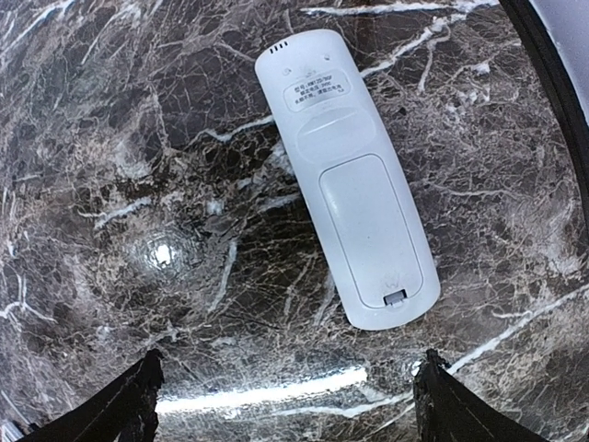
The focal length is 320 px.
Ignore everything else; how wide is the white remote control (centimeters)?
around 4.3 centimeters

